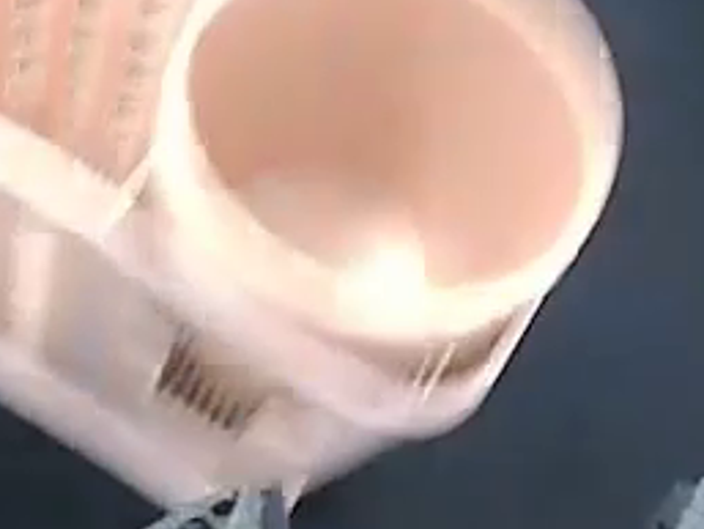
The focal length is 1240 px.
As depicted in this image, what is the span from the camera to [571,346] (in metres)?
0.392

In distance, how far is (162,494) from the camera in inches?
13.55

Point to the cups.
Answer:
[387,143]

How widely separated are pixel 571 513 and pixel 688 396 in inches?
2.25

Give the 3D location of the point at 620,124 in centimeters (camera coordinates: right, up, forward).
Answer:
(9.1, 4.7, 42.1)

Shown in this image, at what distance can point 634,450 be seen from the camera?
15.20 inches

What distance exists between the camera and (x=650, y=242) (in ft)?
1.344

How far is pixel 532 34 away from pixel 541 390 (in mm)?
175

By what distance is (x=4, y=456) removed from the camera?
0.341 m

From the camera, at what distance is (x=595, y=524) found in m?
0.376

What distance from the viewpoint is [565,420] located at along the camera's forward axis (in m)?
0.384

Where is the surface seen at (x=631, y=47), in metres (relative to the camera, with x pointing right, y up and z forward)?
(0.097, 0.075, 0.432)

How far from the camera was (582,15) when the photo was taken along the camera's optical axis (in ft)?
1.415
